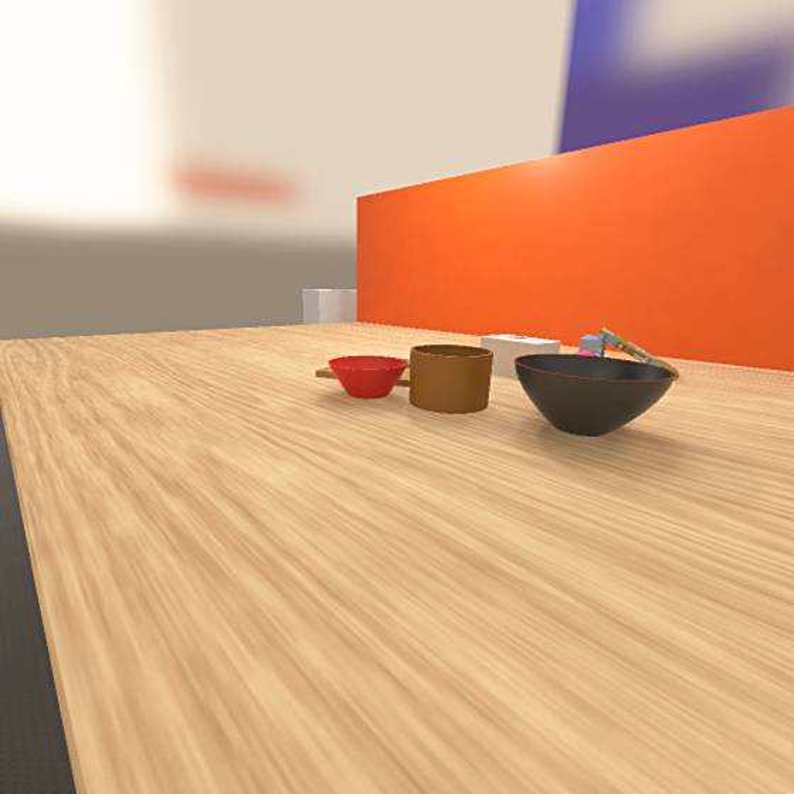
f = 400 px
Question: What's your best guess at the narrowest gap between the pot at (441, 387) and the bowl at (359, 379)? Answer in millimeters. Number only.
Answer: 6

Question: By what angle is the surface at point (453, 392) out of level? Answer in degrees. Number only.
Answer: 89

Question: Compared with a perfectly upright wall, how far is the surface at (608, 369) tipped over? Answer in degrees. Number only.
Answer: 20

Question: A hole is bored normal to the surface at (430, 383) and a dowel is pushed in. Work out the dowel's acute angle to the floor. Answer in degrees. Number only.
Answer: 1

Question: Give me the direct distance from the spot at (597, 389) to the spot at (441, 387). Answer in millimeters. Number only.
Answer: 163

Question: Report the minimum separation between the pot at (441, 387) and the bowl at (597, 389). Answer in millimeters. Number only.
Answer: 31

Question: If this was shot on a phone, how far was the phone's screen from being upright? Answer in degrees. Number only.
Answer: 15

